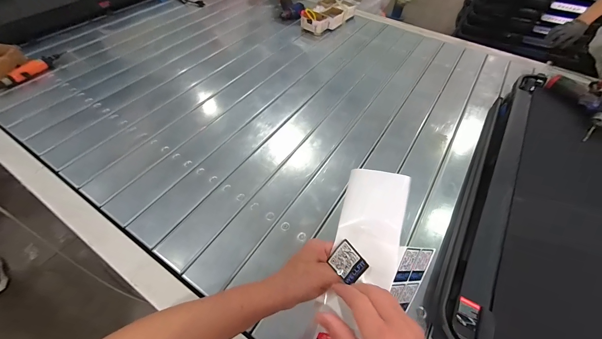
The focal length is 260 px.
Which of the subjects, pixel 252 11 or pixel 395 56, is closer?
pixel 395 56

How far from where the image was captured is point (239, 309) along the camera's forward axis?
0.906 feet

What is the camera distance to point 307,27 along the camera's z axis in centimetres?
134.9

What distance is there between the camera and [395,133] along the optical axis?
90.2 cm

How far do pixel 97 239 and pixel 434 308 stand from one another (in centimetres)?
80.8

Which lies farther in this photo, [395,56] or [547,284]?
[395,56]

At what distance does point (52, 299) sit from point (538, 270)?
2.017m

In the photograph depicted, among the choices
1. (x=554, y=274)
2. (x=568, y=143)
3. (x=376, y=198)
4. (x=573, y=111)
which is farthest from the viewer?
(x=573, y=111)

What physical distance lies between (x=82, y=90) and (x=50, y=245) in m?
1.002

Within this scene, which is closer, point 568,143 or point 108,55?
point 568,143

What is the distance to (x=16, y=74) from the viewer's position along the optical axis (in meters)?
1.017

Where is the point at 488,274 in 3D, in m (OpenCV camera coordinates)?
(0.392, 0.220, 0.552)

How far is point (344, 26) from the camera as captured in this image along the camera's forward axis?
56.36 inches

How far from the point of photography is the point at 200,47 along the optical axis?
1.295m

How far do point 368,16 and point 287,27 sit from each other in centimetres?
47.8

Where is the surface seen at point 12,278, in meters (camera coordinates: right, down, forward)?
(-1.393, 0.524, 1.273)

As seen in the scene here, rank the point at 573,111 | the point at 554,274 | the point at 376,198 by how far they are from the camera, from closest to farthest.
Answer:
the point at 376,198
the point at 554,274
the point at 573,111

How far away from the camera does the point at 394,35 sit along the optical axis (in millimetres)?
1394

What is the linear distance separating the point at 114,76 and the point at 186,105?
1.046 ft

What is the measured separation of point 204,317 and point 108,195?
2.031 ft

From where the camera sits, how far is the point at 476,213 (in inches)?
25.67

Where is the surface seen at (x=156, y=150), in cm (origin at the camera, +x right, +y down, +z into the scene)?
(-44.6, -5.8, 81.6)

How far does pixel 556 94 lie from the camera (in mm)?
926
